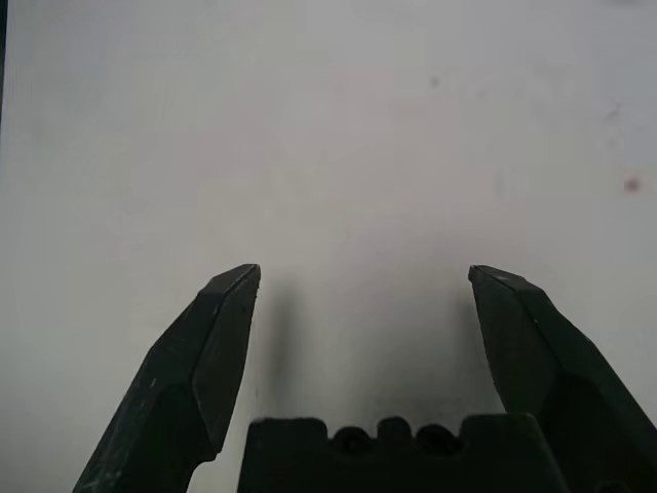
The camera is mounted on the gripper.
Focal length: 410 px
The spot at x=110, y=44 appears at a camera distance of 6 inches.
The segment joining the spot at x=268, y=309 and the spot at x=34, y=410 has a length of 4 inches.
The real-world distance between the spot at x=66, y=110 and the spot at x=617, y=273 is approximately 9 inches.
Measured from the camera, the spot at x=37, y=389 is 6 inches away.
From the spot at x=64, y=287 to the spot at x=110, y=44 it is 4 inches.
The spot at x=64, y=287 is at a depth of 6 inches.
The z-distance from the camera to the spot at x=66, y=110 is 6 inches.
